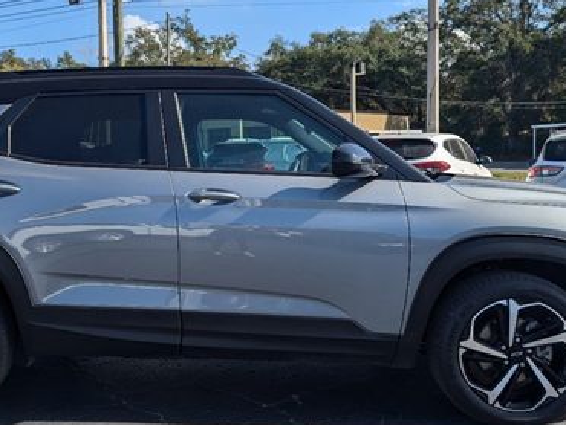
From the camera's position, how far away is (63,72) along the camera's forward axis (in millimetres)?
3852

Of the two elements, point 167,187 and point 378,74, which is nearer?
point 167,187

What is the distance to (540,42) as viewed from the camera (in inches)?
2465

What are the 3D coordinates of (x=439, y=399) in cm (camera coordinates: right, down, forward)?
(90, 108, 424)

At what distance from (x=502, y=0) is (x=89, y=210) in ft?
214

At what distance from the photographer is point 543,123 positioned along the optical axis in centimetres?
6252

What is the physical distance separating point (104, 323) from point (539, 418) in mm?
2268

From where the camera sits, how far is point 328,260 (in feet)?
11.7

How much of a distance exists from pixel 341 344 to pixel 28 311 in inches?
63.8

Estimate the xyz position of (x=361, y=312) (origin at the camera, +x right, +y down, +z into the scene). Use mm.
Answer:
(388, 501, 3619)

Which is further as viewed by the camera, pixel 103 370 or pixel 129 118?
pixel 103 370

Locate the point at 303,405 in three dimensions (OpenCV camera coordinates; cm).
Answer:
(11, 109, 405)

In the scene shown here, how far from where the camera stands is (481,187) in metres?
3.88

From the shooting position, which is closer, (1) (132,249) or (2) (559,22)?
(1) (132,249)

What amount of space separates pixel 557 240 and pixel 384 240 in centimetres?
88

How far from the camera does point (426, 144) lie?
10.9 metres

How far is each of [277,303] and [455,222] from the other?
0.97 m

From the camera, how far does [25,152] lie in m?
3.65

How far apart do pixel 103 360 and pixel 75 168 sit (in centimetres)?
172

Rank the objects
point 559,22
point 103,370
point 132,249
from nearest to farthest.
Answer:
point 132,249
point 103,370
point 559,22

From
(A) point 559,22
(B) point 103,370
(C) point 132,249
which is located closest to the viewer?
(C) point 132,249

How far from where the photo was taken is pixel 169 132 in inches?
146

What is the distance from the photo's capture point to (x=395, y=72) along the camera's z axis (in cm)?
6959
